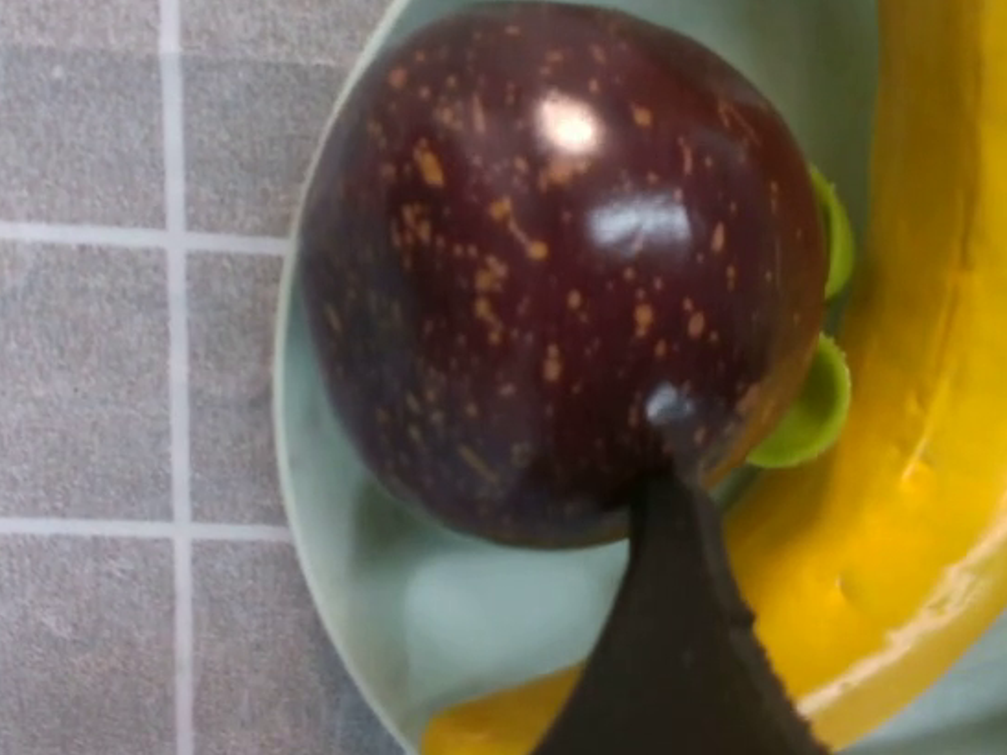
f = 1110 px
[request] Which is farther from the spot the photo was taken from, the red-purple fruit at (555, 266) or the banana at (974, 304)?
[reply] the banana
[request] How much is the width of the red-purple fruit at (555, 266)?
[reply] 62mm
